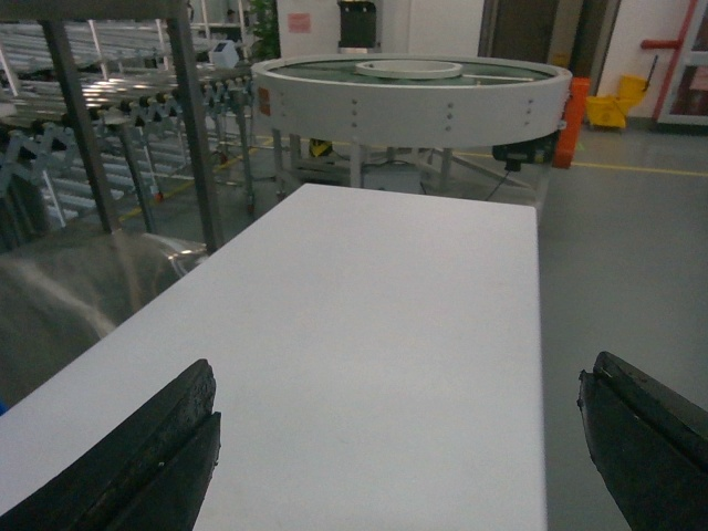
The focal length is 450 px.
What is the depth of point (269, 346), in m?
0.509
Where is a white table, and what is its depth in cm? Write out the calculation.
Pixel: (376, 333)
Endpoints: (79, 357), (541, 357)
Apparent size = 541 - 79 = 462 px
True size: about 50.5 cm
Distance = focal length * true size / apparent size = 450 * 50.5 / 462 = 49.2 cm
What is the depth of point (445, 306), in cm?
58.6
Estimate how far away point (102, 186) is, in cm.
129.8
